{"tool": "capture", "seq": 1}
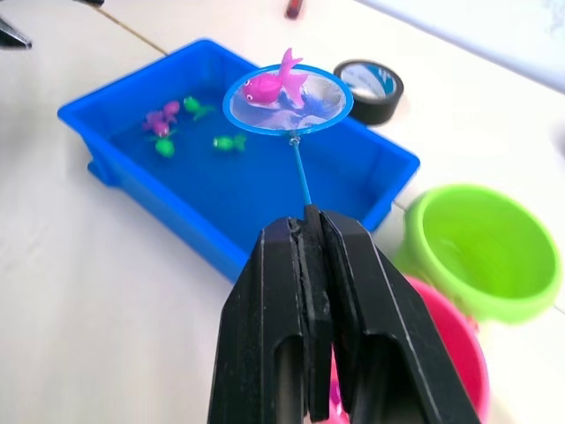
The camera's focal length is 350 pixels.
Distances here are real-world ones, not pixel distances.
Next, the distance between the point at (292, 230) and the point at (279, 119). 13.6 cm
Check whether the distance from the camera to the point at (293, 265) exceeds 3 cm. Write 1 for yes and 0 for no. 1
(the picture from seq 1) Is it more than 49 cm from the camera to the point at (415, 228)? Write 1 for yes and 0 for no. 0
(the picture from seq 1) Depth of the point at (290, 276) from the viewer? 6.4 cm
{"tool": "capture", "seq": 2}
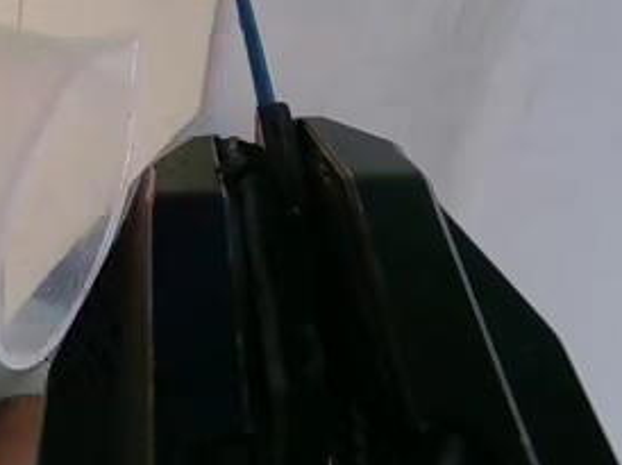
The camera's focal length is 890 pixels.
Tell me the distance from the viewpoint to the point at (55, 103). 21.4 cm
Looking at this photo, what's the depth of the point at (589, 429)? 6.7 cm
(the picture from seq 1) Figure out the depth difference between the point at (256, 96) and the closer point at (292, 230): 13.2 cm
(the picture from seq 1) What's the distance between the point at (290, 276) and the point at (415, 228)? 22.4 cm
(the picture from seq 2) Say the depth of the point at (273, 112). 9.5 cm
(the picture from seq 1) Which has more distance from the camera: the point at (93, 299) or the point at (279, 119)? the point at (93, 299)
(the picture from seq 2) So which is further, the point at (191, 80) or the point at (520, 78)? the point at (520, 78)
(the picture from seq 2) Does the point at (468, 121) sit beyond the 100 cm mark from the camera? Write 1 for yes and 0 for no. 0
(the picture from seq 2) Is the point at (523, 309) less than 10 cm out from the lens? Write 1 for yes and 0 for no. 1
